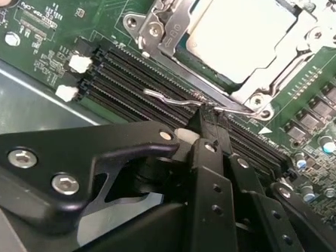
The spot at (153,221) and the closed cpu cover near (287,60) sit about 0.121 meters from each other.
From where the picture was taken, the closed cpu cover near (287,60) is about 0.158 meters away.
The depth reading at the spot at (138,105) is 0.185 meters.
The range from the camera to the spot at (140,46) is 0.163 meters.
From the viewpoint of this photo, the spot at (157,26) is 0.157 meters away.
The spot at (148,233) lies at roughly 0.072 meters from the camera.
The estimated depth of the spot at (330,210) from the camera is 0.217 meters.
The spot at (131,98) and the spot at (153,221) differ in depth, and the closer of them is the spot at (153,221).
